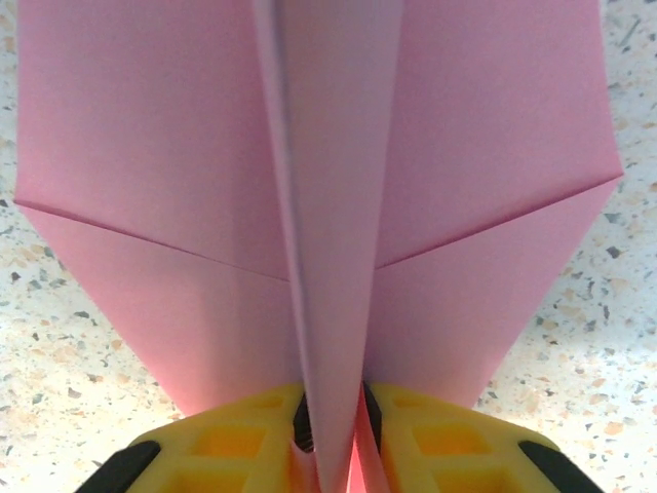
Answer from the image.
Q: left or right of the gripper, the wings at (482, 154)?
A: right
